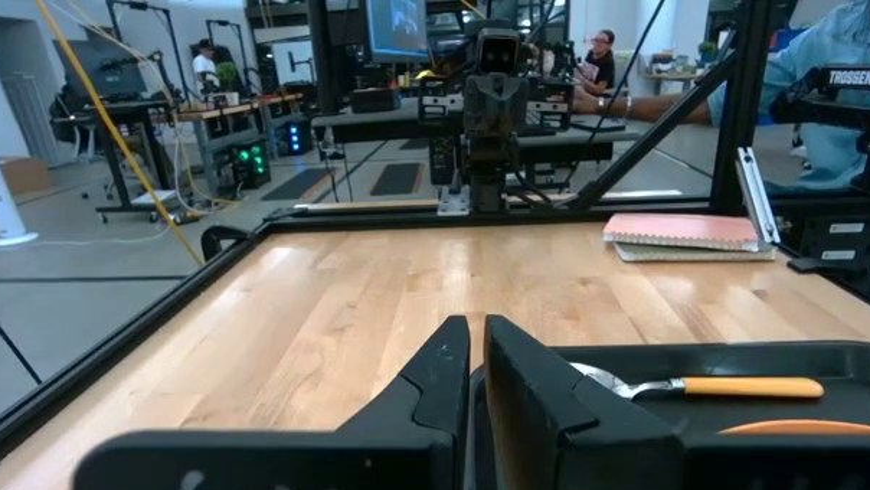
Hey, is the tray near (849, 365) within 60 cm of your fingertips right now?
yes
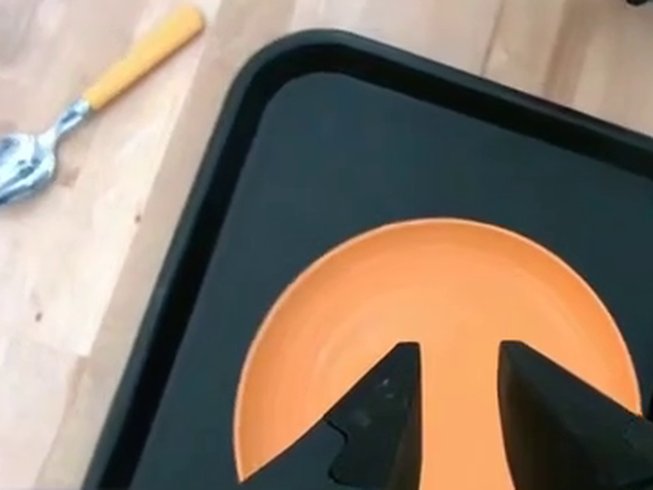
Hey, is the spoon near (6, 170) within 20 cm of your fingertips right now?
no
